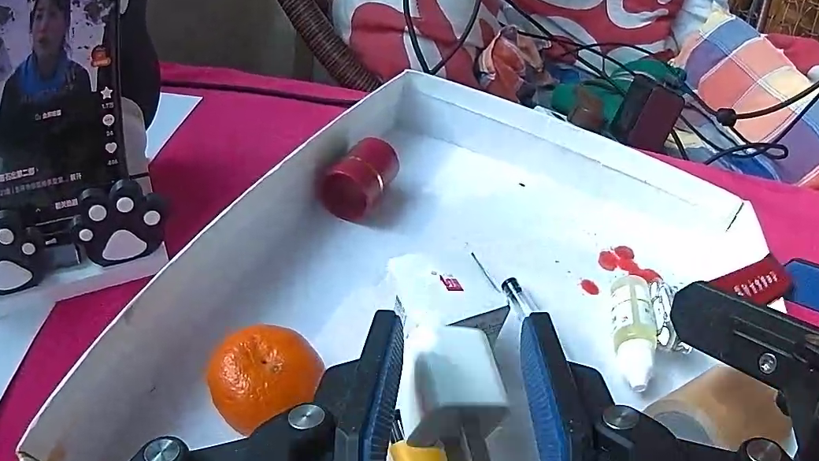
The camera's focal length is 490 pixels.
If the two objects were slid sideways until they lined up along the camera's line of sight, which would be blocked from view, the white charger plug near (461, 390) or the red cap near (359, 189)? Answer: the red cap
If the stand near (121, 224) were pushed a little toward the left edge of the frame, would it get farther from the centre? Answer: yes
